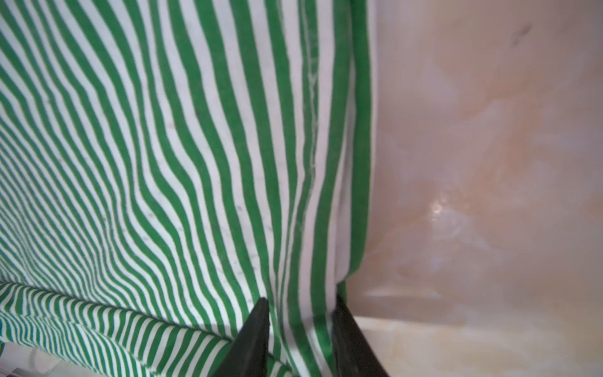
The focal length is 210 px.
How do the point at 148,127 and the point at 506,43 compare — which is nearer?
the point at 506,43

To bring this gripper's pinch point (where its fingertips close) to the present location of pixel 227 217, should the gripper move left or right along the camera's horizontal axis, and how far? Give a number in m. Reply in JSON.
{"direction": "left", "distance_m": 0.030}

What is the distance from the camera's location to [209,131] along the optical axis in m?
0.077

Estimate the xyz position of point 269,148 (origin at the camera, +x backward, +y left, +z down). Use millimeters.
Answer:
(-72, 10, -13)

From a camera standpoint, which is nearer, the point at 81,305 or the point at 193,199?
the point at 193,199

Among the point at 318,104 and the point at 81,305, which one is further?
the point at 81,305

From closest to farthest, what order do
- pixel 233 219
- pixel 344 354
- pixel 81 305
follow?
pixel 344 354 < pixel 233 219 < pixel 81 305

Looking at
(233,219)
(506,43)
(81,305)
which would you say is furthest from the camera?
(81,305)

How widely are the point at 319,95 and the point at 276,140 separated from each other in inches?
0.76

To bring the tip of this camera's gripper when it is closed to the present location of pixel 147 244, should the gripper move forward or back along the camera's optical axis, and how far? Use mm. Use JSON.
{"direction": "forward", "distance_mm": 23}

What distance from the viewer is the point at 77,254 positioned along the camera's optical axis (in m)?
0.147

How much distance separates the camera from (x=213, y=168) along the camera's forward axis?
0.083 meters

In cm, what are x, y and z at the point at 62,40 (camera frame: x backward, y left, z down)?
(-7.9, 8.9, -5.2)

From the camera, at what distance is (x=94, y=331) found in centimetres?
17.5

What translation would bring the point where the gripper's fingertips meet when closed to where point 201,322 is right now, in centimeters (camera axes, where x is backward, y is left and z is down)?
(-3.6, 6.0, 2.7)

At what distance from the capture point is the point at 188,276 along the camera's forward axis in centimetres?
11.7

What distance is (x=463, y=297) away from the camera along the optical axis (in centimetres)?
7.0

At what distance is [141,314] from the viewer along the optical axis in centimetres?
15.4

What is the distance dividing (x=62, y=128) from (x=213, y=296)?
10.6 cm

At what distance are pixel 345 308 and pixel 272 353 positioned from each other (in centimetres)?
5.3

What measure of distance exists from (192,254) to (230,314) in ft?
0.125

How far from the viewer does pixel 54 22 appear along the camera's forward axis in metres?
0.076

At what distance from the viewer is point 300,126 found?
0.065 m

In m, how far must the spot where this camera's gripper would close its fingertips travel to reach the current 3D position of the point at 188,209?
0.065

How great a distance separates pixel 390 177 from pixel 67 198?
174 millimetres

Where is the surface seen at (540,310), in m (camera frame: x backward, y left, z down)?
(-0.065, -0.075, 0.036)
